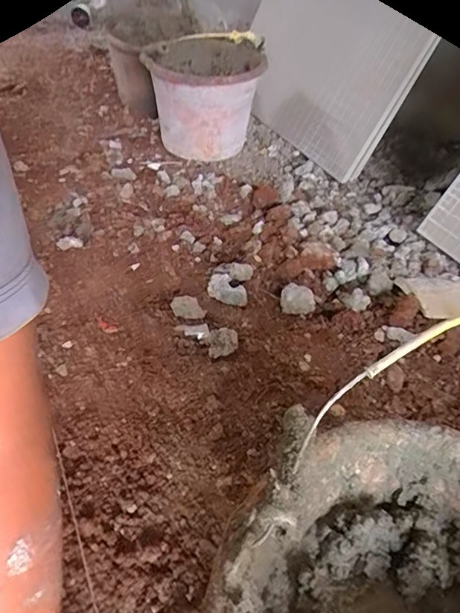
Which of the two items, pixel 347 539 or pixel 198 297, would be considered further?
pixel 198 297

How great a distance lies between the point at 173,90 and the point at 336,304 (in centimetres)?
56.1

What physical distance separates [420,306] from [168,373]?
363 mm

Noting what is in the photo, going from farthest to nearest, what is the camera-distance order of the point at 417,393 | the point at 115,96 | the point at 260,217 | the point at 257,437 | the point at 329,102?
the point at 115,96 > the point at 329,102 > the point at 260,217 > the point at 417,393 > the point at 257,437

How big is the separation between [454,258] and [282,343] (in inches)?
13.42

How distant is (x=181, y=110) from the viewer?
93.3cm

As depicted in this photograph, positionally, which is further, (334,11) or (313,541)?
(334,11)

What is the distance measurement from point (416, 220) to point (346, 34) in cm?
45.0

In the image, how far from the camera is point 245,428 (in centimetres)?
52.7

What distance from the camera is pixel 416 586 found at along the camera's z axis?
0.31m

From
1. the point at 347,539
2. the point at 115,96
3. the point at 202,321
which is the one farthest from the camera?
the point at 115,96

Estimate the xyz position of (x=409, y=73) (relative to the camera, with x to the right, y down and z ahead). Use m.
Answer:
(0.355, -0.462, 0.923)

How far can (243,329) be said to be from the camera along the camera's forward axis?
24.98 inches

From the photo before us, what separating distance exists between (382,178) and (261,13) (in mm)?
599

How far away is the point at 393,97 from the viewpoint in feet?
3.10

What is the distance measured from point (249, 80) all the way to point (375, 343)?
0.62 m

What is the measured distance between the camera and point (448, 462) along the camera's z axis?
1.077 feet

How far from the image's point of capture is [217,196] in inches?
36.58

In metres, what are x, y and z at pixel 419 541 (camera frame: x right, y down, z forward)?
(0.129, 0.160, 0.318)

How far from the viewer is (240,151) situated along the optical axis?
109.6cm

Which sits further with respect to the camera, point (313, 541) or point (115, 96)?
point (115, 96)

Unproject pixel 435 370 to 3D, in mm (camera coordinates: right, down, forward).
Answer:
(263, 82, 595)

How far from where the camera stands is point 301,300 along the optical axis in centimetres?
66.5
